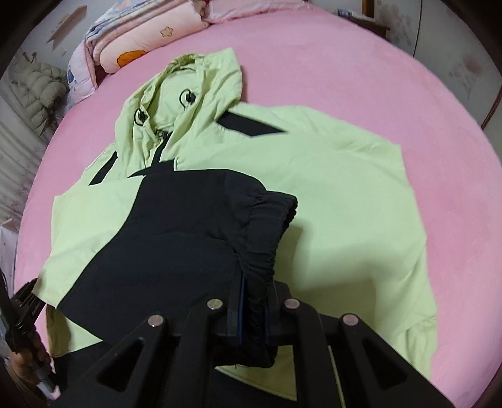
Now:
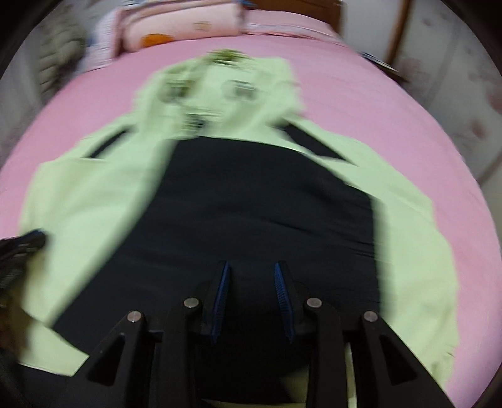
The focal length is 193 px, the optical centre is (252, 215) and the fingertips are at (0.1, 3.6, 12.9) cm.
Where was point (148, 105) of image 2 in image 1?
[126, 132]
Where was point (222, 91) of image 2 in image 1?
[177, 102]
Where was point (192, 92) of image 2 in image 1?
[155, 109]
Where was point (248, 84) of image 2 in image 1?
[197, 88]
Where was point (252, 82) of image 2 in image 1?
[199, 85]
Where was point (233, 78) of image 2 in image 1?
[186, 86]
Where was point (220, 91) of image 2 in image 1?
[176, 102]
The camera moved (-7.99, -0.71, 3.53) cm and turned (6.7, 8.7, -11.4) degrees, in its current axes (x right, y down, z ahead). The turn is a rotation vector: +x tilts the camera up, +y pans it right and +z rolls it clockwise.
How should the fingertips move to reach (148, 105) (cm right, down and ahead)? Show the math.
In image 1: (126, 132)
Lens distortion: too large to triangulate
Depth by eye ≈ 19.8 cm
Right of the camera ≈ -13.8 cm
Down from the camera ≈ -14.7 cm
Offset = (right, down, depth) - fingertips = (-13.8, -14.7, 19.8) - (0.1, 3.6, 12.9) = (-13.9, -18.3, 6.9) cm
Would closing now pinch that exact spot? no
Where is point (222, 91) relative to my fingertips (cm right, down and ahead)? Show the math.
In image 1: (177, 102)
Lens distortion: too large to triangulate
Depth by eye ≈ 22.1 cm
Right of the camera ≈ -4.1 cm
Down from the camera ≈ -16.9 cm
Offset = (right, down, depth) - fingertips = (-4.1, -16.9, 22.1) - (0.1, 3.6, 12.9) = (-4.2, -20.5, 9.2) cm
Would closing now pinch that exact spot? no
